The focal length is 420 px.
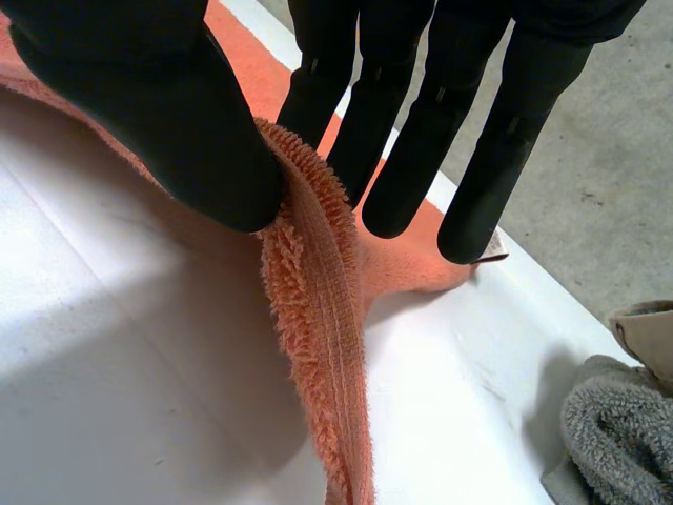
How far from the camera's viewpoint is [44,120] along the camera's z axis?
183 mm

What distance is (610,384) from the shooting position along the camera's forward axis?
0.21 meters

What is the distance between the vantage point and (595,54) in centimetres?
49.8

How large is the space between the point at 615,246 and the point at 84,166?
0.60 metres

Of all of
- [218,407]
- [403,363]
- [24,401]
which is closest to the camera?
[24,401]

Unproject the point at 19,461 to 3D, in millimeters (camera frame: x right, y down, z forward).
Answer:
(-79, 53, 103)

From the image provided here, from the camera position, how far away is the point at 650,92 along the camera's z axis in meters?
0.48

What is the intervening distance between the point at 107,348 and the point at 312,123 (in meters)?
0.10

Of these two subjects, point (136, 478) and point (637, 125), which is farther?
point (637, 125)

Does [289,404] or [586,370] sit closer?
[289,404]

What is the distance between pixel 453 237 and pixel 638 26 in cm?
53.8

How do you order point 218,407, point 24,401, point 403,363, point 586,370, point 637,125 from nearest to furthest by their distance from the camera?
point 24,401 → point 218,407 → point 403,363 → point 586,370 → point 637,125

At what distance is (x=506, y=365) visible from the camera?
29.0cm

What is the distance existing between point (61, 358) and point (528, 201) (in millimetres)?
581

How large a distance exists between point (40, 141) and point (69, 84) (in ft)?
0.51

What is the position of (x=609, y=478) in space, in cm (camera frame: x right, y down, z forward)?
(12.9, 10.7, 19.2)

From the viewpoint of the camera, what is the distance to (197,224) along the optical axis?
19.1 centimetres

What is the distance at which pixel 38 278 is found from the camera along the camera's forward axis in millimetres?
134

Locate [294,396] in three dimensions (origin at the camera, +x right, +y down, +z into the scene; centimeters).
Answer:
(-1.4, 5.6, 15.8)

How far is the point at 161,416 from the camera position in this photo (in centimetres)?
12.7

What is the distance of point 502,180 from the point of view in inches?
4.62

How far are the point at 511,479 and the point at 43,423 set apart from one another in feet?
0.68

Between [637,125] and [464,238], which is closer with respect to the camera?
[464,238]
